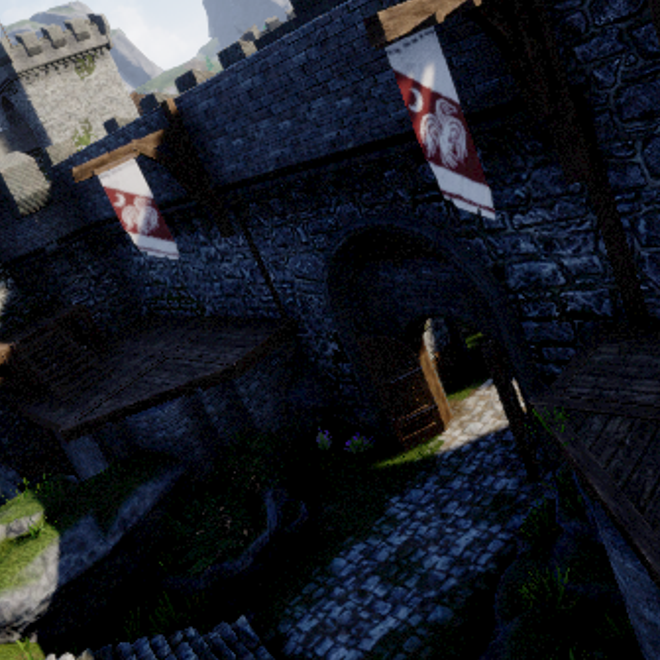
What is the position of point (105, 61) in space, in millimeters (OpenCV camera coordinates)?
(-21926, -26207, 56954)

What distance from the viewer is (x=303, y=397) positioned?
61.6ft

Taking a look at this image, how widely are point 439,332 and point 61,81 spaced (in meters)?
50.2

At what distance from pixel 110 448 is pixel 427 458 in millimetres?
9036

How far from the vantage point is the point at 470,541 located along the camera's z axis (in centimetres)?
1396

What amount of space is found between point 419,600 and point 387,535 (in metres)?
2.12

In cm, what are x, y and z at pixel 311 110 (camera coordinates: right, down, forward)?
(-42, -468, 1292)

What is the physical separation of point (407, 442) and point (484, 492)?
2.86 m

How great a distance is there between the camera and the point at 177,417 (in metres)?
17.2

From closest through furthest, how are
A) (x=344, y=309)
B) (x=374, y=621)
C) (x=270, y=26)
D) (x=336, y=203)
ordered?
(x=374, y=621) → (x=336, y=203) → (x=344, y=309) → (x=270, y=26)

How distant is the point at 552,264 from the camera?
11.9 m

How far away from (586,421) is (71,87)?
5829 cm

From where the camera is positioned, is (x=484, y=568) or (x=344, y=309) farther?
(x=344, y=309)

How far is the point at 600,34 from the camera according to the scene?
9.20 meters

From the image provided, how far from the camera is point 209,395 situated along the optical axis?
17358mm

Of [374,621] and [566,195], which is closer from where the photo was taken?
[566,195]

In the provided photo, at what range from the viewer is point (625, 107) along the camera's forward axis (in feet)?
31.4

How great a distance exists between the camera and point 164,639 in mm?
12291

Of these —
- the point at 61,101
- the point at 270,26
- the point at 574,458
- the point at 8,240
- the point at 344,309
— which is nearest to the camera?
the point at 574,458

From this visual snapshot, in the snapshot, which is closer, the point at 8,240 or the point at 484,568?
the point at 484,568

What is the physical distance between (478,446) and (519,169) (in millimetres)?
8076

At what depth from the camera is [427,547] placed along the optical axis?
14.1 m

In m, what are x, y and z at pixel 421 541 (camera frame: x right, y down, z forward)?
(1.88, 4.45, 14.37)
